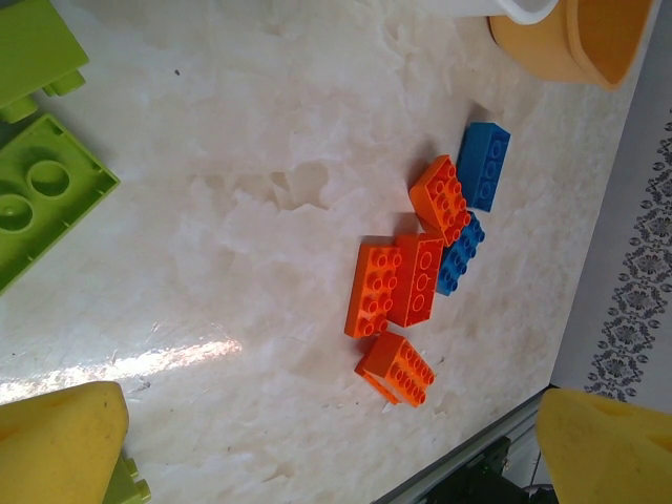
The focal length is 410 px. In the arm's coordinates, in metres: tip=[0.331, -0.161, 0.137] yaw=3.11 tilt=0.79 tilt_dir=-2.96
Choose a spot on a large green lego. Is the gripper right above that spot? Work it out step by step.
Large green lego: at (53, 181)
Where the gripper would land: (134, 272)
Error right in the picture: about -0.025 m
Error up in the picture: about 0.041 m
Picture right, in the arm's axes = (cos(yaw), sin(yaw)) = (cos(3.11), sin(3.11)) = (-1.000, 0.032)
Picture up, in the arm's axes = (-sin(yaw), cos(yaw)) = (-0.032, -1.000)
Move = error right * picture right + error up * picture up = -0.025 * (-1.000, 0.032) + 0.041 * (-0.032, -1.000) = (0.024, -0.042) m
New position = tip + move = (0.331, -0.161) + (0.024, -0.042) = (0.355, -0.203) m
Length of the move = sqrt(0.024^2 + (-0.042)^2) = 0.048 m
Lined up (within 0.02 m)? 0.048 >= 0.02, so no
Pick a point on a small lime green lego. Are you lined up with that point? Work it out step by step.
Small lime green lego: at (43, 55)
Where the gripper would land: (134, 272)
Error right in the picture: about -0.026 m
Error up in the picture: about 0.079 m
Picture right, in the arm's axes = (cos(yaw), sin(yaw)) = (cos(3.11), sin(3.11)) = (-1.000, 0.032)
Picture up, in the arm's axes = (-sin(yaw), cos(yaw)) = (-0.032, -1.000)
Move = error right * picture right + error up * picture up = -0.026 * (-1.000, 0.032) + 0.079 * (-0.032, -1.000) = (0.023, -0.080) m
New position = tip + move = (0.331, -0.161) + (0.023, -0.080) = (0.354, -0.241) m
Length of the move = sqrt(0.023^2 + (-0.080)^2) = 0.083 m
Lined up (within 0.02 m)? 0.083 >= 0.02, so no
